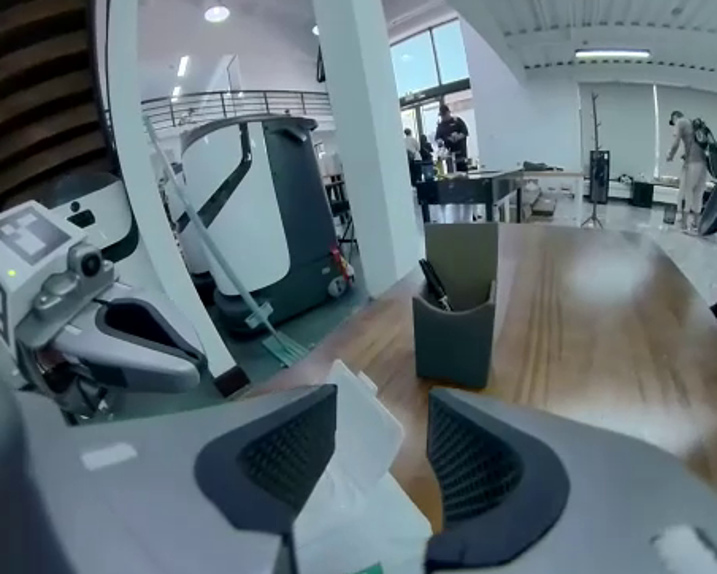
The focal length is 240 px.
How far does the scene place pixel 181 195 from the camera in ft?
2.118

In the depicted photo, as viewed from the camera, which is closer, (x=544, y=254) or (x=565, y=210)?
(x=544, y=254)

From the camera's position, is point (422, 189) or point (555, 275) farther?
point (422, 189)

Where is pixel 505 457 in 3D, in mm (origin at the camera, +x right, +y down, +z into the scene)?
(45, 55, 59)

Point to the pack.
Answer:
(348, 543)

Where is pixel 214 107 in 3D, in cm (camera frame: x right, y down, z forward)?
(-372.5, -441.0, 464.2)

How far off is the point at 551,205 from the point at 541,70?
2834mm

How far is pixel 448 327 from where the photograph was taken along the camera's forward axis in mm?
230

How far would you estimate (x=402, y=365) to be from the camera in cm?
29.3

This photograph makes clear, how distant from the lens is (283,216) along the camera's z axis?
3.728 ft

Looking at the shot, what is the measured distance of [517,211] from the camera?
1.860 meters

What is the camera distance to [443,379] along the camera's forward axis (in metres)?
0.255

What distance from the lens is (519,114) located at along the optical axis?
11.733 ft

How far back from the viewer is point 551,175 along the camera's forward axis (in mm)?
2172

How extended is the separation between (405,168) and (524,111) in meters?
5.012

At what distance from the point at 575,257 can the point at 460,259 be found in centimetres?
41.9

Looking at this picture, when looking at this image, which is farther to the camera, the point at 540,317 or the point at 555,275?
the point at 555,275

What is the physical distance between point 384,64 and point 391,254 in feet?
2.866
